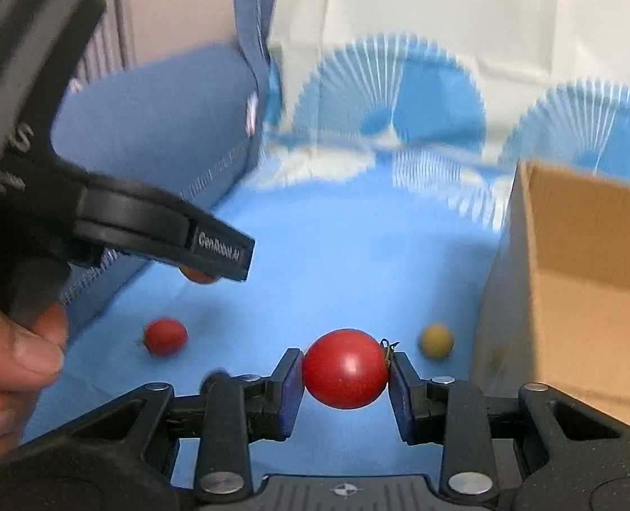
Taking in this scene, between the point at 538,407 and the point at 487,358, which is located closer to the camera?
the point at 538,407

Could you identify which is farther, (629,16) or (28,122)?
(629,16)

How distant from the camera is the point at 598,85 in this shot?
0.44m

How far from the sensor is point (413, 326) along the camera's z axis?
1.132 feet

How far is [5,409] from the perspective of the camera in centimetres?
9.4

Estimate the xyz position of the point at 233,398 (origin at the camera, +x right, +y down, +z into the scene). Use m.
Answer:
(-0.018, 0.032, 0.089)

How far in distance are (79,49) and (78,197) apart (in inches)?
1.73

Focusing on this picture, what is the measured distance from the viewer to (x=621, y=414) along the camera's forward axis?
222mm

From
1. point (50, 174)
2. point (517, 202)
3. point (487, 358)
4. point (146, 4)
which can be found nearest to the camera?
point (50, 174)

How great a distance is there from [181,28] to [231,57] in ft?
1.24

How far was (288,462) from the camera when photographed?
9.71 inches

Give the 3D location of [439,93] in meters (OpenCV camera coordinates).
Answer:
(0.165, -0.221, 0.525)

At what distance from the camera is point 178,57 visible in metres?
0.54

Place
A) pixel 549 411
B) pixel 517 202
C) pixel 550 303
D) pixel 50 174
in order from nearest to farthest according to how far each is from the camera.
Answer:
pixel 549 411, pixel 50 174, pixel 517 202, pixel 550 303

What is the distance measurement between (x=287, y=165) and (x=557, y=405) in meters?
0.56

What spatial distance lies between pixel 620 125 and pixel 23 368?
2.108ft

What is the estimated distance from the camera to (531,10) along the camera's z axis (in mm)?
434

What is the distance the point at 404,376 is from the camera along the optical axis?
11.2cm

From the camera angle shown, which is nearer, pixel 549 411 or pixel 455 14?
pixel 549 411

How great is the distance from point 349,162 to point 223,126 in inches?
7.24

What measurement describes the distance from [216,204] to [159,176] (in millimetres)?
116

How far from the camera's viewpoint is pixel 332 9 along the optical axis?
20.52 inches

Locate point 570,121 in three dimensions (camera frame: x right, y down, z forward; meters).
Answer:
(0.339, -0.183, 0.471)
